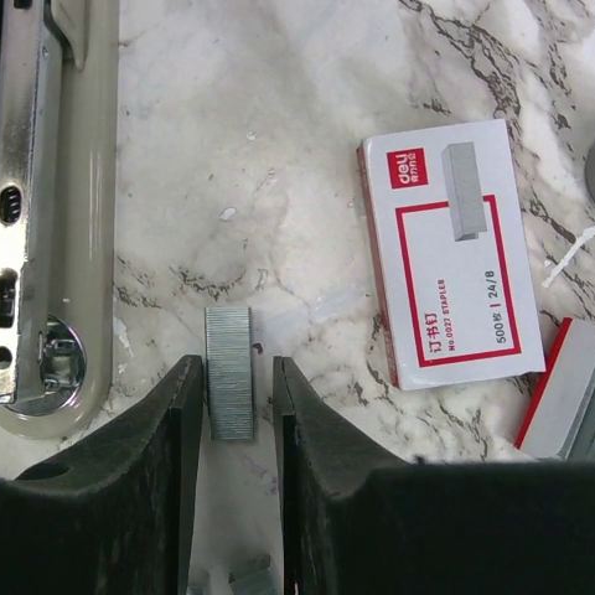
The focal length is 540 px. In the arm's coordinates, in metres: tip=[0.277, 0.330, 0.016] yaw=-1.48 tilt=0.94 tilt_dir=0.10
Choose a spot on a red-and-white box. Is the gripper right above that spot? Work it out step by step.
Red-and-white box: at (455, 290)
Going straight down, the gripper lands at: (240, 369)
Error right in the picture ≈ 0.057 m
Error up in the picture ≈ 0.020 m
Picture right, in the arm's axes = (cos(yaw), sin(yaw)) = (cos(-1.48), sin(-1.48)) = (0.091, -0.996)
Picture up, in the arm's axes = (-sin(yaw), cos(yaw)) = (0.996, 0.091)
Move = error right * picture right + error up * picture up = 0.057 * (0.091, -0.996) + 0.020 * (0.996, 0.091) = (0.025, -0.055) m
Target = tip + move = (0.277, 0.330) + (0.025, -0.055) = (0.302, 0.275) m
Length of the move = sqrt(0.025^2 + (-0.055)^2) = 0.060 m
Lined up (within 0.02 m)? 0.060 >= 0.02, so no
